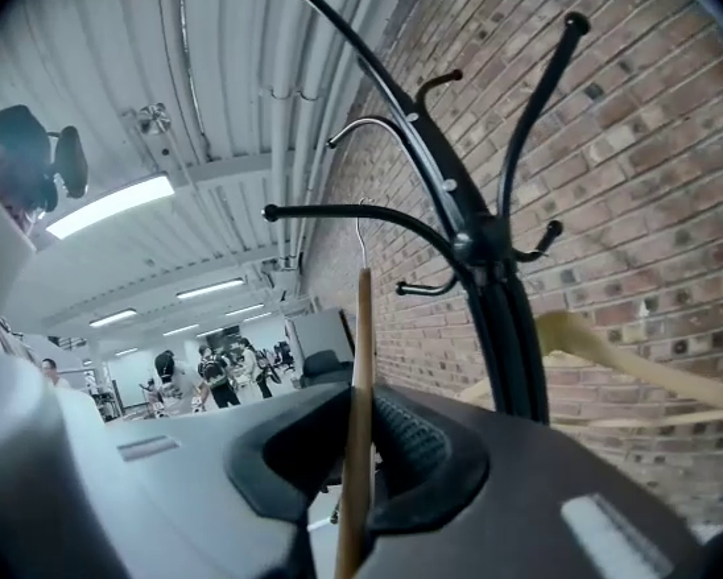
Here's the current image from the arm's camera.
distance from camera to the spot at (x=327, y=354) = 149 cm
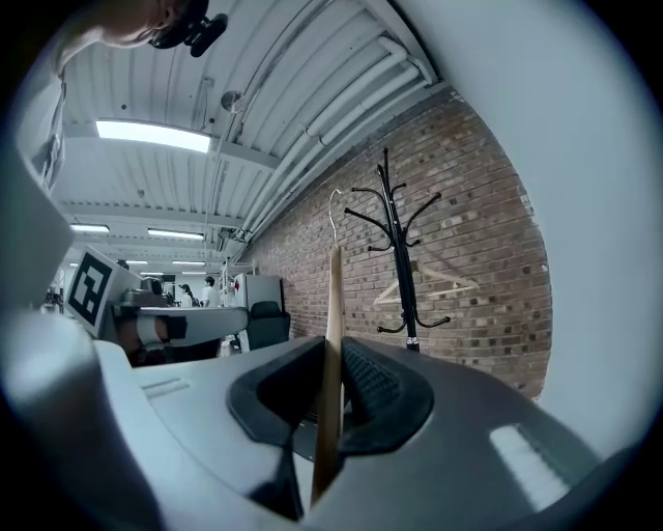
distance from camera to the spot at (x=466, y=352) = 64 cm
